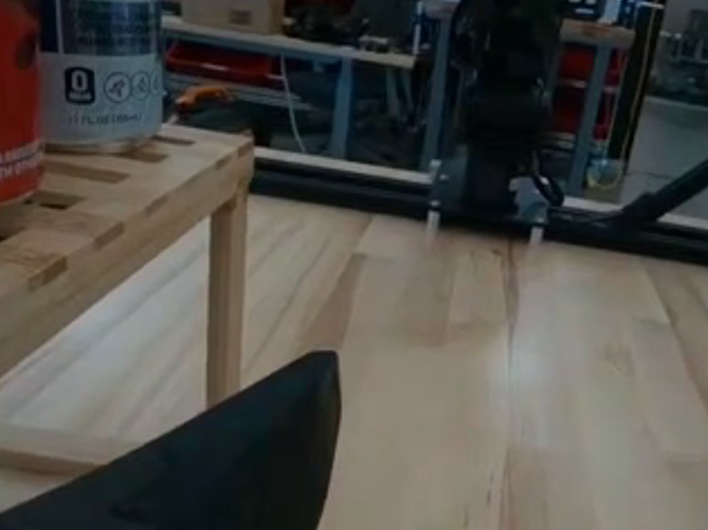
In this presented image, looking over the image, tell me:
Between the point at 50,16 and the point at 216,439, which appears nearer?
the point at 216,439

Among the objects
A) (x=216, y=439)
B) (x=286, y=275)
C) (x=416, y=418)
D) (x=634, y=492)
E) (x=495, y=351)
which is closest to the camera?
(x=216, y=439)

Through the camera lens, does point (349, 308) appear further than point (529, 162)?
No

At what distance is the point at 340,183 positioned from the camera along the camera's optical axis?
0.818m

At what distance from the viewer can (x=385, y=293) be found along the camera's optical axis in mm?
588

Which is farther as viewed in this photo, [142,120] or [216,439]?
[142,120]

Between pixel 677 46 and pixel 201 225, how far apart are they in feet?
15.424

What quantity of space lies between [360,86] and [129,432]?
3043 mm

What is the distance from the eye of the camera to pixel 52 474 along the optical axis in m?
0.365

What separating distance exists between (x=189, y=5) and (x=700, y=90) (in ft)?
11.042

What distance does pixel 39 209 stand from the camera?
0.208 m

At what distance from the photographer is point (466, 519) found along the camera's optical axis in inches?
13.74

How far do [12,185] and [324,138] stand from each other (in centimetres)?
318.1

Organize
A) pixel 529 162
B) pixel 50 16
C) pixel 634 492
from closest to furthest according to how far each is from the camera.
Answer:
pixel 50 16 < pixel 634 492 < pixel 529 162

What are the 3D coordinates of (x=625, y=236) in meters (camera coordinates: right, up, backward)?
(0.289, 0.030, -0.738)

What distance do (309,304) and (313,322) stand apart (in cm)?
3.0

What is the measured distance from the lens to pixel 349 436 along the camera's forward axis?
407 mm

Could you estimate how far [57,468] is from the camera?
36.8cm

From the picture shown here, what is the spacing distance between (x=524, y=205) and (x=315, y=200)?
0.222 m

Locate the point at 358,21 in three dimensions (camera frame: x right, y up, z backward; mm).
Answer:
(29, 992, -3003)

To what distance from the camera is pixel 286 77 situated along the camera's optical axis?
3.232m

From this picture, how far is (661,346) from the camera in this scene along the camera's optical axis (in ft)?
1.769

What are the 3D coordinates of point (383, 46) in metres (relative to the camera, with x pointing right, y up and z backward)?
(0.128, 0.887, -2.973)
